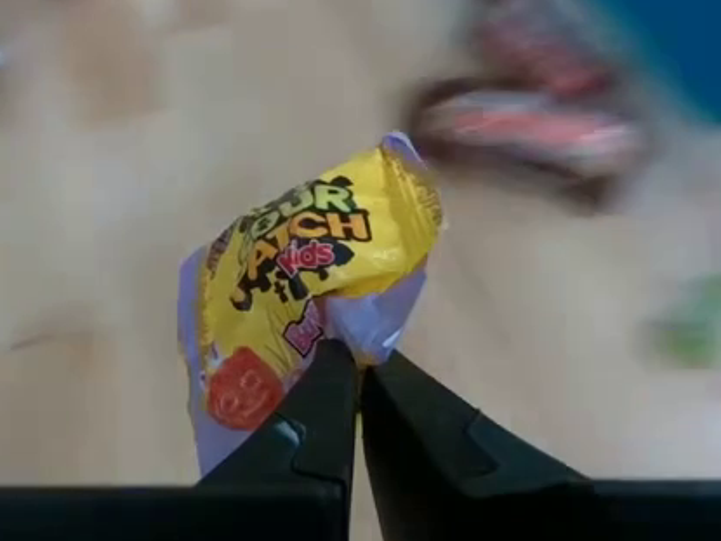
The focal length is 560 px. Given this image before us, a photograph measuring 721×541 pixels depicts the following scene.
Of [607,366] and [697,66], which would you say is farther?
[697,66]

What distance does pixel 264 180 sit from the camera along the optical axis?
234 mm

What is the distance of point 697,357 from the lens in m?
0.219

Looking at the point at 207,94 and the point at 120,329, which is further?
the point at 207,94

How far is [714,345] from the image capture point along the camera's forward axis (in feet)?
0.728

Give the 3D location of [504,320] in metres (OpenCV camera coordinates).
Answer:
(0.053, 0.019, 0.217)

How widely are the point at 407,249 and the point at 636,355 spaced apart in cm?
14.1

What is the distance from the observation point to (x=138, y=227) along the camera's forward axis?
0.218m

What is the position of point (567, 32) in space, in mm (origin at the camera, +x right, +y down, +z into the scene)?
(89, -103, 254)

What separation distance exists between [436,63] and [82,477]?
231 mm

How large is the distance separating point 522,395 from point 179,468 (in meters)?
0.120

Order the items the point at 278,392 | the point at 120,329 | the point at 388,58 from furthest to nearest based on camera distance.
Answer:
1. the point at 388,58
2. the point at 120,329
3. the point at 278,392

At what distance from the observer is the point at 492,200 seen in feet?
0.794

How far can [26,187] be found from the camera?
0.722 ft

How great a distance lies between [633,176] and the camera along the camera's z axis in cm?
25.6

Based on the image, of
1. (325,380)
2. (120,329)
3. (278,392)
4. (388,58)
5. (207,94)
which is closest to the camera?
(325,380)

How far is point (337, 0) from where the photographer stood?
0.949 ft

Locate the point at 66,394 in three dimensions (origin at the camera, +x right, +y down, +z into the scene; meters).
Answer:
(-0.100, 0.042, 0.185)

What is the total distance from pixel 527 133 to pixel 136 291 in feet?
0.538

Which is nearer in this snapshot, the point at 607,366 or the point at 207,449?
the point at 207,449

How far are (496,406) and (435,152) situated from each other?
0.106 m

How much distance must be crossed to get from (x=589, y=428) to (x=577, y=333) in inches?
1.39

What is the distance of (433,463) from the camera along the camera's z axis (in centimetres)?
6.8
